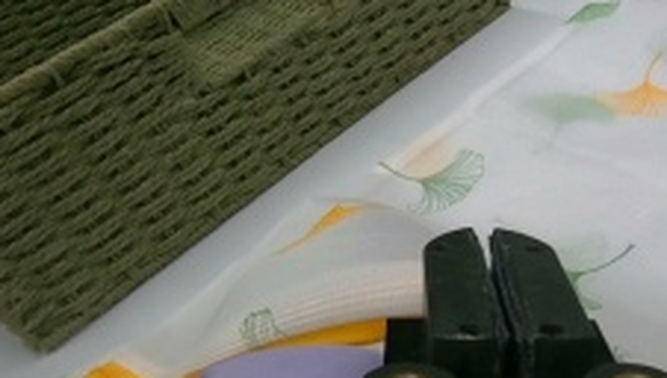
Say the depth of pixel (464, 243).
108 millimetres
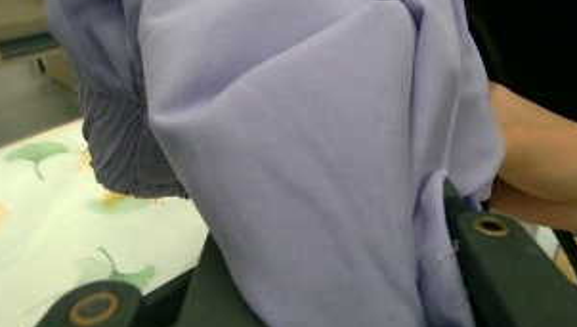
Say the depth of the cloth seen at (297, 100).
64 millimetres
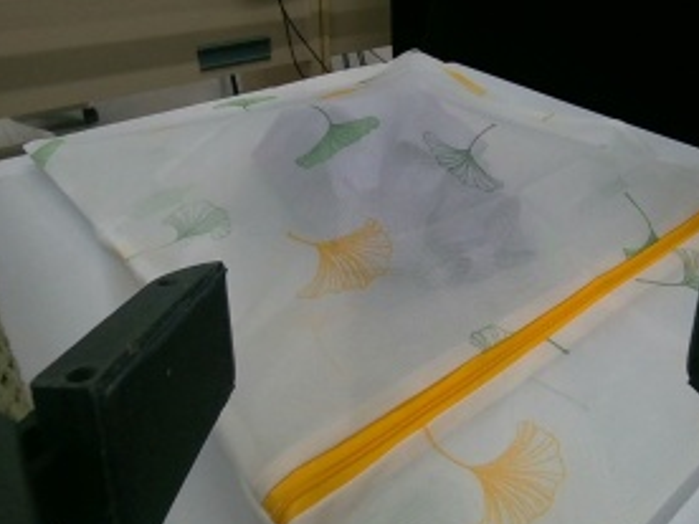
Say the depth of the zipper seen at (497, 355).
263 millimetres
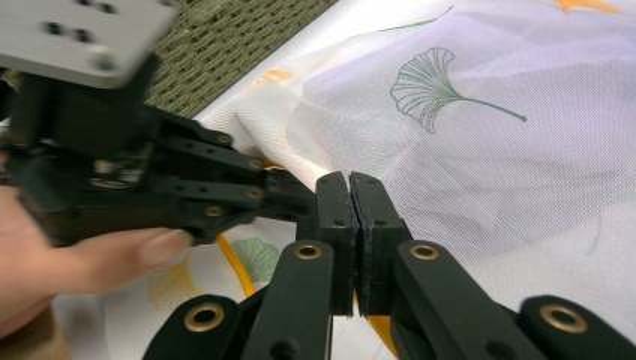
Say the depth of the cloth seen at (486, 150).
170 millimetres
